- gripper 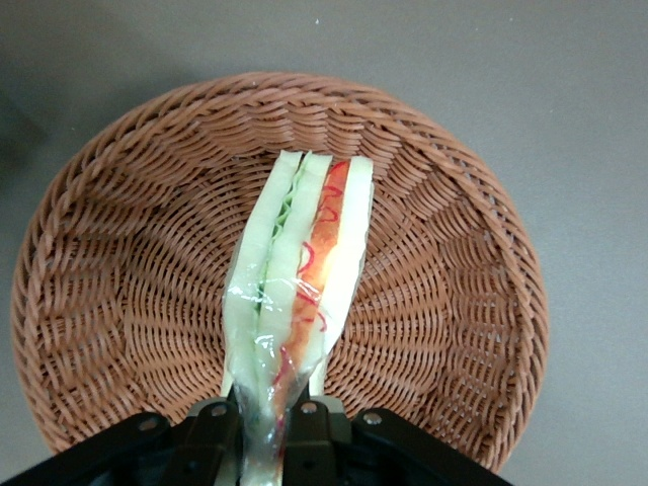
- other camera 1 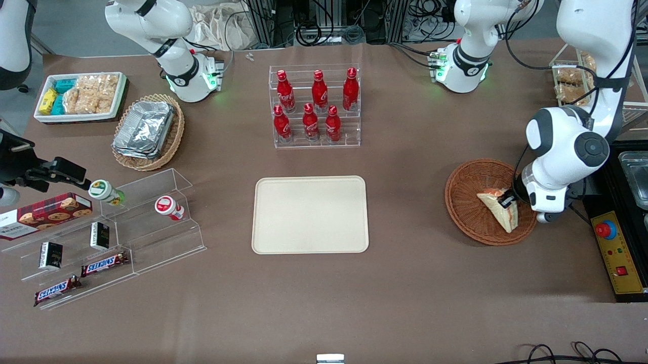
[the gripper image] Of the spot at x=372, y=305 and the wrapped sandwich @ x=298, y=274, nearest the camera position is the wrapped sandwich @ x=298, y=274.
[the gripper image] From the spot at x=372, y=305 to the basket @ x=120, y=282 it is 16.3 cm.
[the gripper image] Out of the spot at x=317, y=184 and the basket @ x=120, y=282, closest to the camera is the spot at x=317, y=184.
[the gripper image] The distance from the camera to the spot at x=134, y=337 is 25.8 cm.
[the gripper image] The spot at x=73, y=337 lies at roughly 23.3 cm from the camera.
